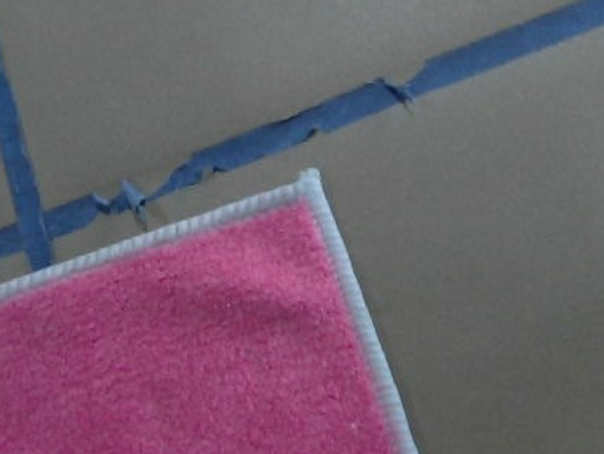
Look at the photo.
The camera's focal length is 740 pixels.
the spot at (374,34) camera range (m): 0.24
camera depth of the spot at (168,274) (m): 0.23
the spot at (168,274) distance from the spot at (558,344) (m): 0.12
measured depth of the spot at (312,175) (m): 0.23
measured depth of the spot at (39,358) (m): 0.24
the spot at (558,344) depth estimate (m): 0.21
